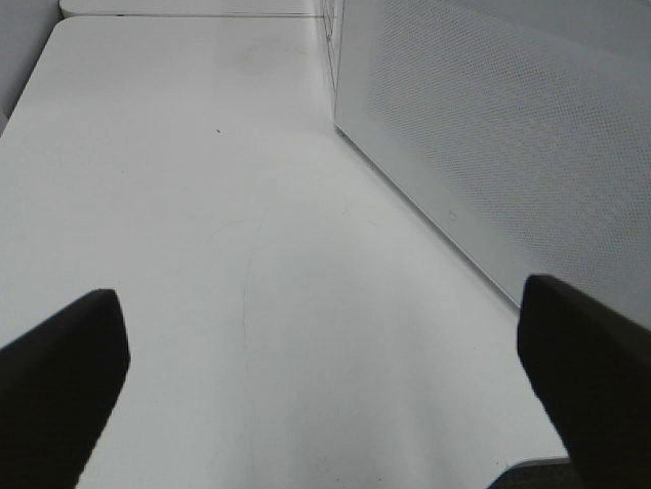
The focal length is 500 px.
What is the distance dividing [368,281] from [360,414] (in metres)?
0.11

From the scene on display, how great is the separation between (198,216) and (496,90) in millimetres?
275

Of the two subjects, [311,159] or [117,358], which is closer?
[117,358]

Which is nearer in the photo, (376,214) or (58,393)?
(58,393)

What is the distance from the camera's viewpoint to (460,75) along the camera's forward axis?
0.35 m

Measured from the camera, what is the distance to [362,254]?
1.462 feet

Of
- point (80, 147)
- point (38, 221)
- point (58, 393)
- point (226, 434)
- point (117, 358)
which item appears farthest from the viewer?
point (80, 147)

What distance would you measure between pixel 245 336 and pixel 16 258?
207 millimetres

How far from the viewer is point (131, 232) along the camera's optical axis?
448 millimetres

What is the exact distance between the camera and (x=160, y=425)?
0.35 meters

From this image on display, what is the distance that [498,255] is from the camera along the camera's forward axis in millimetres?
402

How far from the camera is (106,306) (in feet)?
0.37

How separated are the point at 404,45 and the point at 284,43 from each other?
11.73 inches

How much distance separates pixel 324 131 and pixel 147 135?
0.608 ft

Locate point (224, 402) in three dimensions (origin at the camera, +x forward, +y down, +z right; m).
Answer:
(0.363, 0.111, -0.071)

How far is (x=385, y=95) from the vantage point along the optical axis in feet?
1.42

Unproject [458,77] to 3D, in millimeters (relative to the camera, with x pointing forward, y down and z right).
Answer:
(351, -117, 93)

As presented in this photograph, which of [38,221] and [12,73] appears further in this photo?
[12,73]

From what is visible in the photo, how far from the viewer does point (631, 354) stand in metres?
0.09

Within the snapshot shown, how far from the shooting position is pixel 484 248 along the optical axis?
0.41m

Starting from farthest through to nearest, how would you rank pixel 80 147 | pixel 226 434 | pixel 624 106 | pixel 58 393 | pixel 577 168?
pixel 80 147, pixel 226 434, pixel 577 168, pixel 624 106, pixel 58 393

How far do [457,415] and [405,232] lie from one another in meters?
0.17

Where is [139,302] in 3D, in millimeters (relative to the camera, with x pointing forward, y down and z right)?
(407, 46, -148)
